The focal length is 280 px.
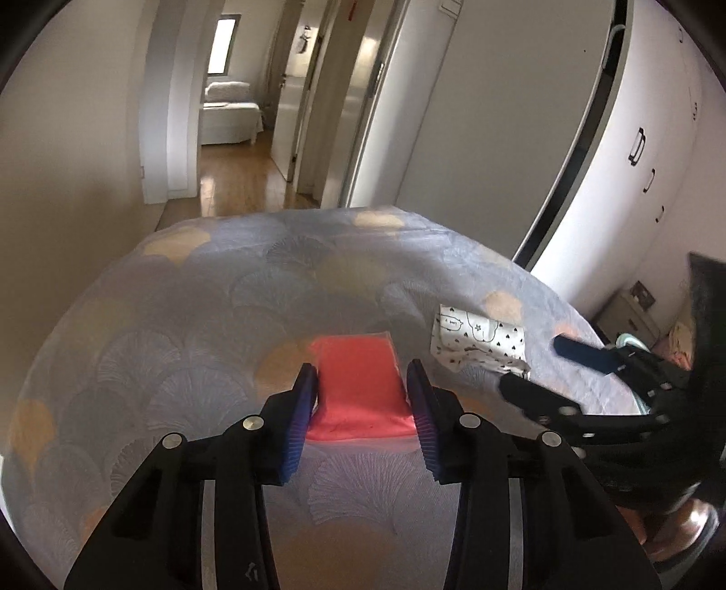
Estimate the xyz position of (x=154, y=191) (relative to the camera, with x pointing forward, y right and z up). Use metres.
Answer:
(1.529, -1.531, 0.769)

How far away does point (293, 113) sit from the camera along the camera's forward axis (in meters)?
1.991

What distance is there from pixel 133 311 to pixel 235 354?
8.4cm

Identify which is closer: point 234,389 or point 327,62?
point 234,389

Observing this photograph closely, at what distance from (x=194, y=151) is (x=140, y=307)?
2.013 metres

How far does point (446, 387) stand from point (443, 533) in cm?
9.4

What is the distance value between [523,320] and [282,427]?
251 millimetres

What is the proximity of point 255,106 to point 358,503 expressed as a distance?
3654 millimetres

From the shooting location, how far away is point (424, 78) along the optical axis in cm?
70.4

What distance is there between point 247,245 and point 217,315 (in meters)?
0.074

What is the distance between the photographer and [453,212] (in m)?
0.772

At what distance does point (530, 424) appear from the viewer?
0.516 feet

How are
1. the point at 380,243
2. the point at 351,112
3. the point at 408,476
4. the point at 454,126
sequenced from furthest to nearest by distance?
the point at 351,112
the point at 454,126
the point at 380,243
the point at 408,476

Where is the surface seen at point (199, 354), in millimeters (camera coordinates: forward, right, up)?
(138, -94, -34)

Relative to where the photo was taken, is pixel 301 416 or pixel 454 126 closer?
pixel 301 416

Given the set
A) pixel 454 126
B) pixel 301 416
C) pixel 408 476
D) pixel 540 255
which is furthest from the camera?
pixel 454 126

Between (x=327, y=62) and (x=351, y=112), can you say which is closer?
(x=351, y=112)

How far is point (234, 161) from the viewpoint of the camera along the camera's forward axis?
8.012 ft

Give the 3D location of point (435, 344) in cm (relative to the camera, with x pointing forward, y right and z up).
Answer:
(19.1, 5.1, -3.5)

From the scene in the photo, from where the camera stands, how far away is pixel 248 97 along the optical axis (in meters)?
2.979

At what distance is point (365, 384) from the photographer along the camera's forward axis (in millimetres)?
115

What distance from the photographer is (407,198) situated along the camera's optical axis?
97.4 centimetres

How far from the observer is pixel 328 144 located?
5.783 ft
